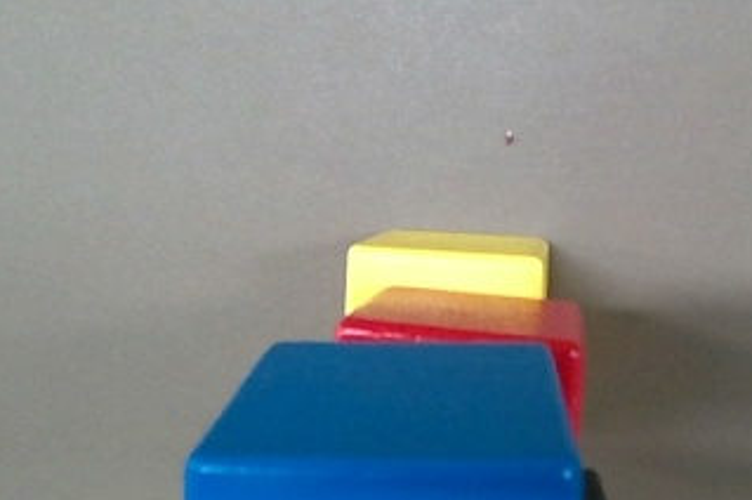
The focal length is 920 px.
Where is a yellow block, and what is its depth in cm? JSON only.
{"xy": [437, 260], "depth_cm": 22.8}
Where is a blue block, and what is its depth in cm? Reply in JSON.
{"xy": [385, 491], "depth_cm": 11.4}
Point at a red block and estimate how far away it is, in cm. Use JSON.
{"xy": [401, 314], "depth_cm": 19.8}
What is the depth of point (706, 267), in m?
0.266
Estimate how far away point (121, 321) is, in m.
0.289
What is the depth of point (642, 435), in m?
0.271
